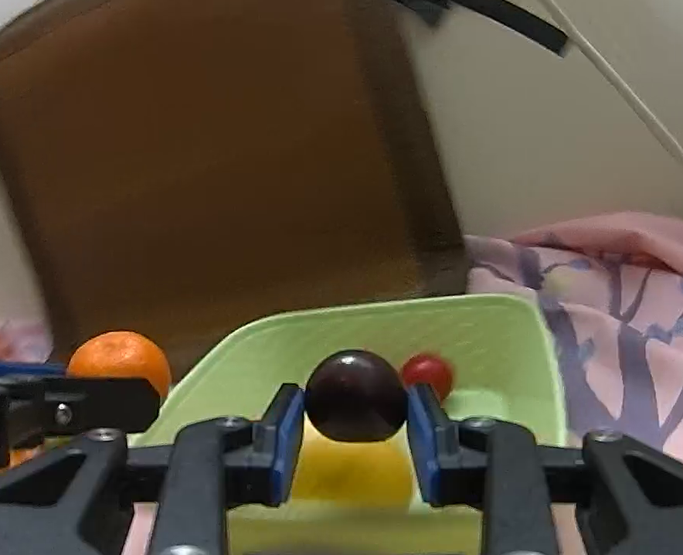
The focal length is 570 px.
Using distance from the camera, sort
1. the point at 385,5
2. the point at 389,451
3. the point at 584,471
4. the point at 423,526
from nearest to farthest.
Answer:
the point at 584,471, the point at 423,526, the point at 389,451, the point at 385,5

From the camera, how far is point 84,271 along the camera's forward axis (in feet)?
1.600

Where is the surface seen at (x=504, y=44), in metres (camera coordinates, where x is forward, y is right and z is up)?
(0.390, 0.121, 0.172)

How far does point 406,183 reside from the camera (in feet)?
1.360

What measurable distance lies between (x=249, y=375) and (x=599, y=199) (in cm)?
29.4

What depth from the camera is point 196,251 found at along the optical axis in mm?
457

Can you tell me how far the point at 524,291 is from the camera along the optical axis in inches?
14.73

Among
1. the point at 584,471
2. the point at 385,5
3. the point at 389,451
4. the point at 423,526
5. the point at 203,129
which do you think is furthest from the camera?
the point at 203,129

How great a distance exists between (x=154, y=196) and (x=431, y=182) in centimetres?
22.0

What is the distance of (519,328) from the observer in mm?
289

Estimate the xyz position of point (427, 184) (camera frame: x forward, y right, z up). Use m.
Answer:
(0.413, 0.063, 0.068)

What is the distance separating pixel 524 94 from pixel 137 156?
30.8cm

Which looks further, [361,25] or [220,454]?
[361,25]

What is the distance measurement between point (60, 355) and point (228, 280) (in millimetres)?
194

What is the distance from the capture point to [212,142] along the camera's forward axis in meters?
0.424

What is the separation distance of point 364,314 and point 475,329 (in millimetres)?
65

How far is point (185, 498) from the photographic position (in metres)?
0.072

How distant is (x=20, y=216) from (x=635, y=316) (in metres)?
0.528

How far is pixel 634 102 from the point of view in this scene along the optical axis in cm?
33.4

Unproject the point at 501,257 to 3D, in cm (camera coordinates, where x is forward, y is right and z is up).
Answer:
(40.9, 11.7, 1.5)

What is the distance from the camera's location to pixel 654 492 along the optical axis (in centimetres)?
7.4

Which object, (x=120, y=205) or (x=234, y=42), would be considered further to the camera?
(x=120, y=205)
